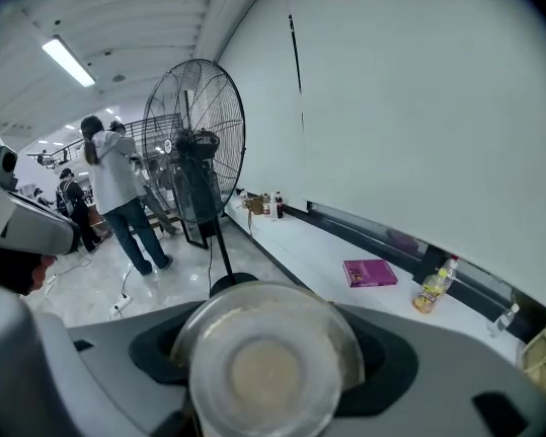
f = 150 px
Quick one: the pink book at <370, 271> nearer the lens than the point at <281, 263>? yes
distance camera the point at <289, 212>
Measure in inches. 55.0 in
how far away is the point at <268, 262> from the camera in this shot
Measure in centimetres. 141.1 cm
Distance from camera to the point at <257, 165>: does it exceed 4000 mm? no
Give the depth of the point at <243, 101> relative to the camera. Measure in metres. 1.405 m
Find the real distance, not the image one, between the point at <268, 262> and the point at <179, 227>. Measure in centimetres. 165.1 cm
